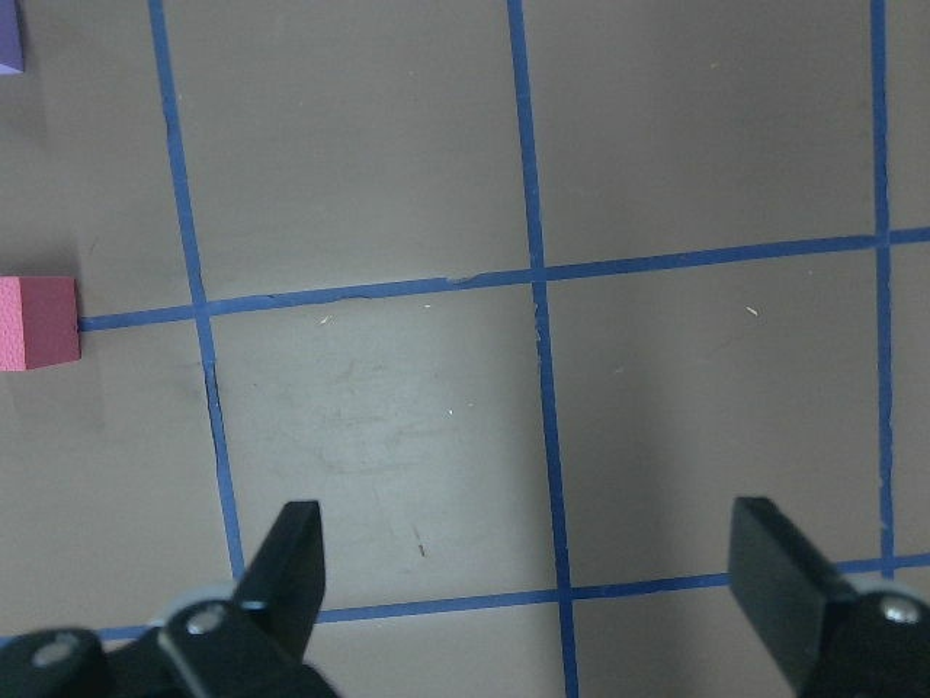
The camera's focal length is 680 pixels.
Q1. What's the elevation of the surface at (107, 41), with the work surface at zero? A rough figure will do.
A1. Approximately 0 cm.

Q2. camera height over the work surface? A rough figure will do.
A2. Approximately 48 cm.

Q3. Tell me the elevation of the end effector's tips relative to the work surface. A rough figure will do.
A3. Approximately 33 cm.

